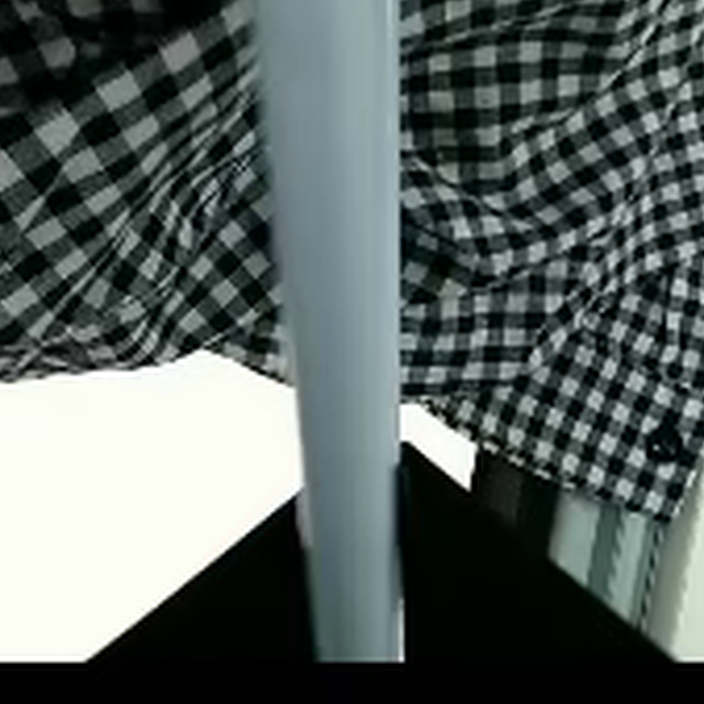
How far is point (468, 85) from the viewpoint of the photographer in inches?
8.79

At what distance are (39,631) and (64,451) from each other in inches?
1.75

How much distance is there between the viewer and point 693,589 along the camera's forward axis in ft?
1.059

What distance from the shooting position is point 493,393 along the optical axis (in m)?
0.282

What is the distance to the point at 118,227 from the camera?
18.1 cm

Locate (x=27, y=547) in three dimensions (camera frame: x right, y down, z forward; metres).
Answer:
(-0.079, 0.048, 0.246)

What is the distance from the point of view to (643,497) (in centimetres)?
29.5

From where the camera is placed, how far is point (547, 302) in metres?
0.254

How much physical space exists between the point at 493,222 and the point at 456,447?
0.090 meters

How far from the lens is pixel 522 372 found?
0.854ft

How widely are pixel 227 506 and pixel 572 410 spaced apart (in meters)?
0.102

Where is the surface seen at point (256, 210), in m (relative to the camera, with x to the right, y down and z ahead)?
(-0.022, -0.032, 0.227)

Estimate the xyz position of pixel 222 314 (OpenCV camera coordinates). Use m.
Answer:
(-0.030, -0.009, 0.232)

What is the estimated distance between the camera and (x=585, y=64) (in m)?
0.225

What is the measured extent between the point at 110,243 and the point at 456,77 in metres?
0.089

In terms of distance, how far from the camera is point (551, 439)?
28.7cm

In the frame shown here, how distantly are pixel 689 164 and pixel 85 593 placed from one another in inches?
8.00

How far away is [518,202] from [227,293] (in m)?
0.073
